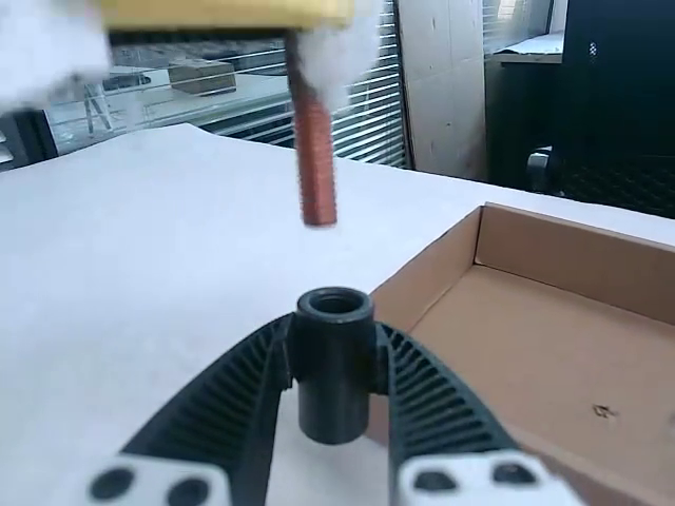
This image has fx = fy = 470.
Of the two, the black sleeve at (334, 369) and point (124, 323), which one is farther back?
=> point (124, 323)
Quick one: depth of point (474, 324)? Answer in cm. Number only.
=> 25.3
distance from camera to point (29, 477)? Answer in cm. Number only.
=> 19.3
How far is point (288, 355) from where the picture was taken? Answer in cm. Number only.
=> 12.1
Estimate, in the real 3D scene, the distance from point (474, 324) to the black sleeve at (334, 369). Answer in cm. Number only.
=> 15.1
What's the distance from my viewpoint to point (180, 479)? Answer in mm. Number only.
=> 74
